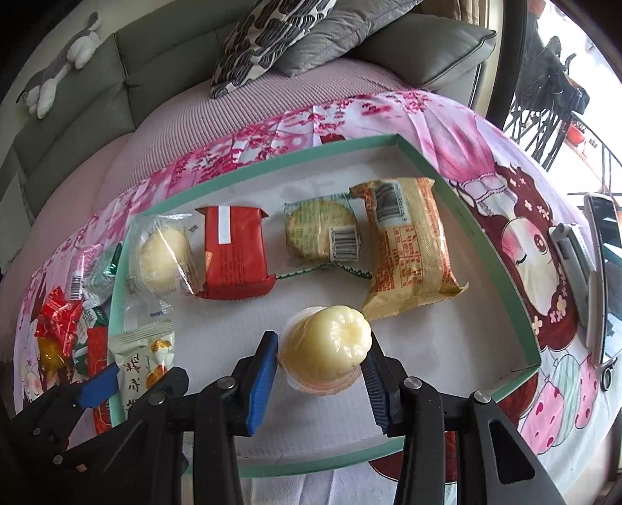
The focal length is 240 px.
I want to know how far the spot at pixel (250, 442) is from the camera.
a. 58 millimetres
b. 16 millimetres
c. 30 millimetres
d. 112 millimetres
d. 112 millimetres

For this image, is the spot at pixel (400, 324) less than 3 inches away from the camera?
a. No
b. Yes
a. No

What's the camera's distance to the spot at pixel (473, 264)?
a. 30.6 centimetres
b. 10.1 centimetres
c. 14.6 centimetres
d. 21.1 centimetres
c. 14.6 centimetres

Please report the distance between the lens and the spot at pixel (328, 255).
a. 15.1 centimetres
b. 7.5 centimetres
a. 15.1 centimetres

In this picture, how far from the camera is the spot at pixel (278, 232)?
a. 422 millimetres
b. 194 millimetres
b. 194 millimetres

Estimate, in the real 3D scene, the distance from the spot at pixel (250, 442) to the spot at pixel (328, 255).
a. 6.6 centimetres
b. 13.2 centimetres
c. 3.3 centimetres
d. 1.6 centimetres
b. 13.2 centimetres

